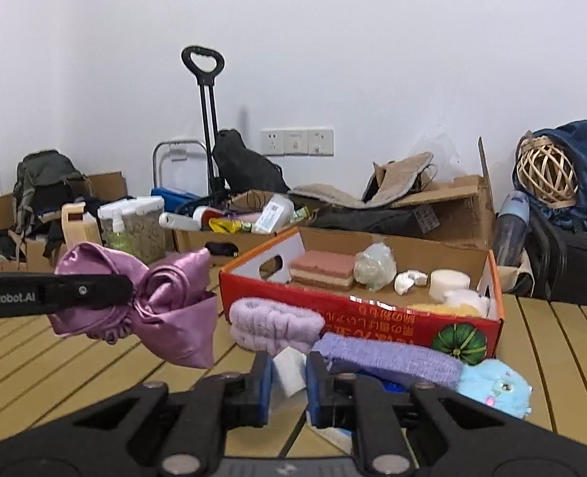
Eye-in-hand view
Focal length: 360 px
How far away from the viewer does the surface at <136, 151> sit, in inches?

56.0 inches

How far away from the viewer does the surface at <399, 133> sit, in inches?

40.3 inches

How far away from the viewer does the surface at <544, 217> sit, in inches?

24.4 inches

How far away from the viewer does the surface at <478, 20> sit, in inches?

32.1 inches

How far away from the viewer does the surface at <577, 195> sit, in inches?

27.3 inches

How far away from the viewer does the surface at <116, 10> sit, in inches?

49.2 inches

